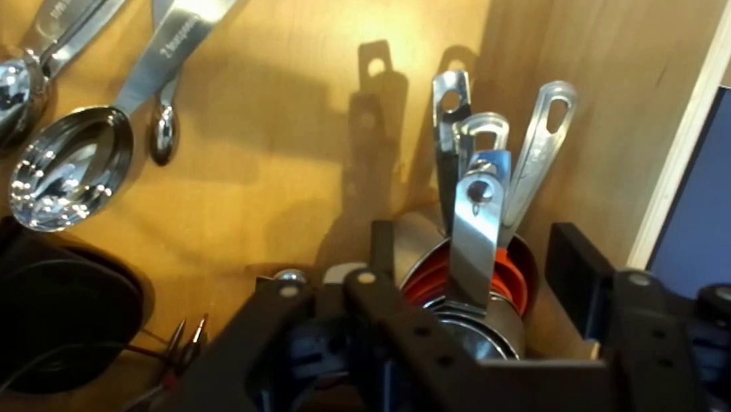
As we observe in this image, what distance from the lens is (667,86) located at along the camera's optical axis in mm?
176

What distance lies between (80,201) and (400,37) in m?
0.144

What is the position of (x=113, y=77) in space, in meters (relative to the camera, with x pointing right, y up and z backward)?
(-0.092, 0.047, -0.182)

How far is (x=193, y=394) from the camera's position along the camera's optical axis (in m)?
0.085

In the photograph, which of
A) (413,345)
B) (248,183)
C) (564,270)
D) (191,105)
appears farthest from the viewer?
(248,183)

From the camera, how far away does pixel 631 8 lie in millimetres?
190

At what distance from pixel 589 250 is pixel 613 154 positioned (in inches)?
3.02

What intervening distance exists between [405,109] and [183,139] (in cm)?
9.8

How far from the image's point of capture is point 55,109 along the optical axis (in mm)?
180

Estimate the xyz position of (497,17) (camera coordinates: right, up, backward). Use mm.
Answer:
(61, 88, -223)

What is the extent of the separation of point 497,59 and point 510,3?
25mm

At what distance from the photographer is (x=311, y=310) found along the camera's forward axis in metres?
0.117

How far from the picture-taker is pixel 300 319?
0.111 m

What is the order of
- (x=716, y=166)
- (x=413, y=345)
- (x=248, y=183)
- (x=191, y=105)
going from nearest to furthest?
(x=413, y=345) → (x=191, y=105) → (x=248, y=183) → (x=716, y=166)

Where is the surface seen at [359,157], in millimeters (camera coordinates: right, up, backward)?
(-3, 23, -230)

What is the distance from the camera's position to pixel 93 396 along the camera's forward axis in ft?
0.773

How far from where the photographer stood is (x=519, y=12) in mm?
226

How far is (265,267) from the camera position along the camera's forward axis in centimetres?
23.8

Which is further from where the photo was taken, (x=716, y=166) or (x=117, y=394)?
(x=716, y=166)

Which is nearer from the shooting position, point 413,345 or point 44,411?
point 413,345

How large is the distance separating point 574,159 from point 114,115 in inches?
7.49

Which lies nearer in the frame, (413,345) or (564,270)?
(413,345)

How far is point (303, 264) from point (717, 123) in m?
1.411
